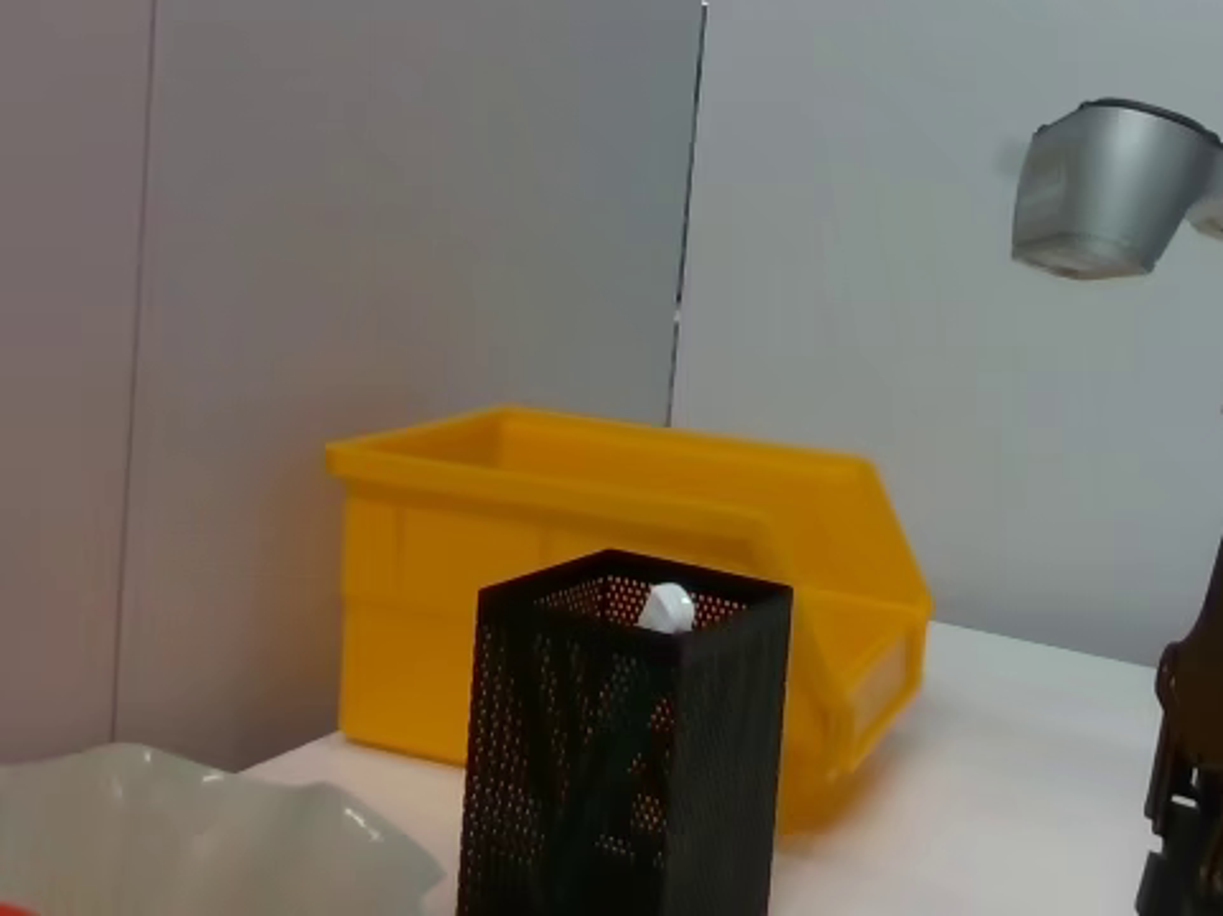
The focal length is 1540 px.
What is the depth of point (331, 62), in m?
0.637
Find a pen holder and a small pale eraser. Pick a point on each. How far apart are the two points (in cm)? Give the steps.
Pen holder: pixel (624, 739), depth ~ 43.8 cm
Small pale eraser: pixel (669, 609), depth ~ 42.8 cm
Difference in the image plane ~ 4.0 cm
Depth difference = 43.8 - 42.8 = 1.0 cm
Straight-line distance = sqrt(difference in the image plane**2 + depth difference**2) = sqrt(4.0**2 + 1.0**2) = 4.1 cm
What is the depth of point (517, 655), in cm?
45.2
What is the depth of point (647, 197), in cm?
87.8
